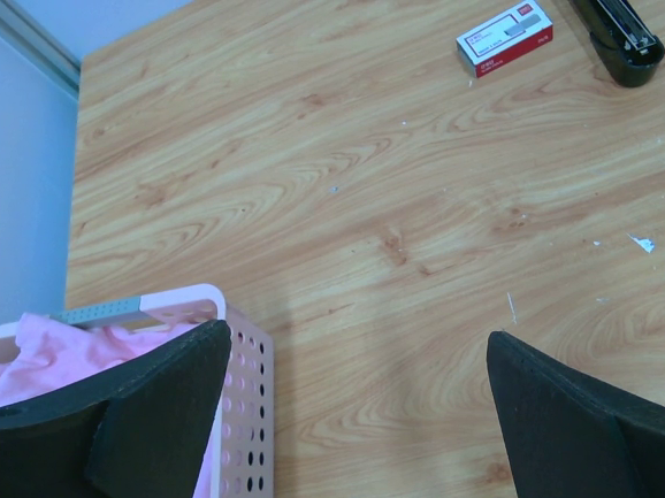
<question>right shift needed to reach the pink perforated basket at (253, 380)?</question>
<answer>No.</answer>
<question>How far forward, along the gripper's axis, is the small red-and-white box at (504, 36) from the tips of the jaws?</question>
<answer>Roughly 31.0 cm ahead of the tips.</answer>
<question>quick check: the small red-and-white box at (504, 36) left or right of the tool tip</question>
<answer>Should be right.</answer>
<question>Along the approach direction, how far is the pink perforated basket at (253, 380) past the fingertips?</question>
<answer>5.9 cm or so.</answer>
